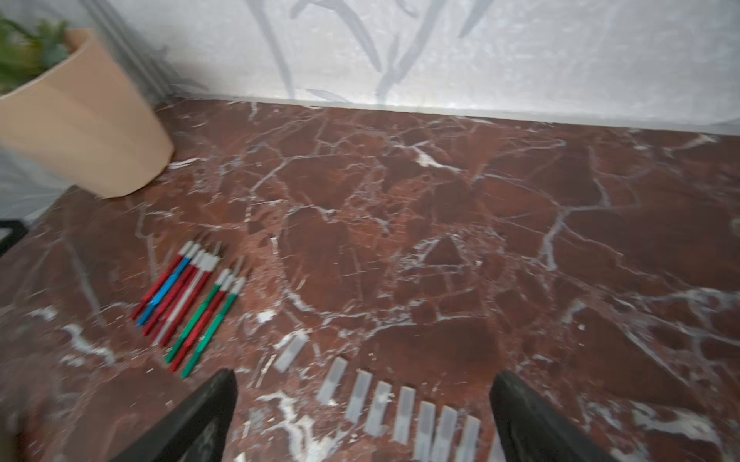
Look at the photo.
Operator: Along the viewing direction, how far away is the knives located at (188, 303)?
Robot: About 12.9 inches.
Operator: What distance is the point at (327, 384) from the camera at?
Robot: About 10.1 inches.
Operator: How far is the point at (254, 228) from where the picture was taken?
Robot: About 14.9 inches.
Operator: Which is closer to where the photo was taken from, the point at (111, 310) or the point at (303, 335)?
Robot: The point at (303, 335).
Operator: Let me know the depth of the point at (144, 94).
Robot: About 25.6 inches.
